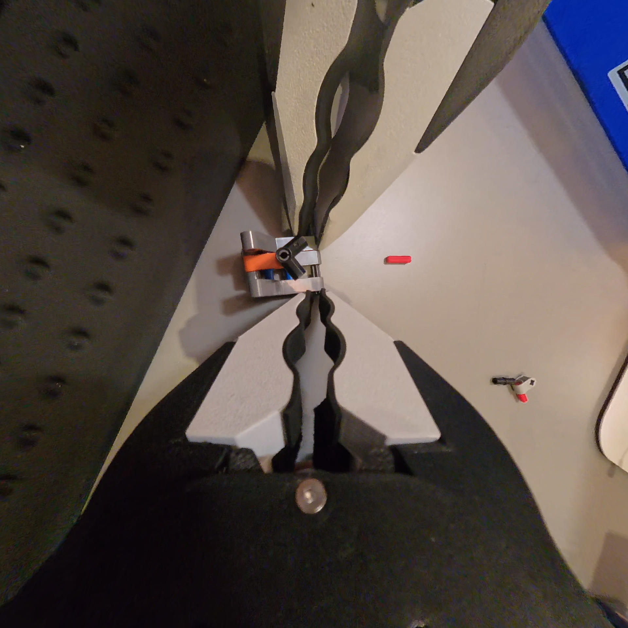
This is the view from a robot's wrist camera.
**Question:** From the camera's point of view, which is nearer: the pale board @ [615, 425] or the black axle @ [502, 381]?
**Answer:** black axle

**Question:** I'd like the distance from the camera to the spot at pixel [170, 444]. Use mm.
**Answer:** 62

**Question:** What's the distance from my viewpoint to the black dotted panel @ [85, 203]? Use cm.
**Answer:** 11.0

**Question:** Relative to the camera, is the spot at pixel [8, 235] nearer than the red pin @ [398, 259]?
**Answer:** yes

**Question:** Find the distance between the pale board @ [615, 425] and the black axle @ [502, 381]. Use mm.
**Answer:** 133

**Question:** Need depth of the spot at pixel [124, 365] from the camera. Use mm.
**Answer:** 121

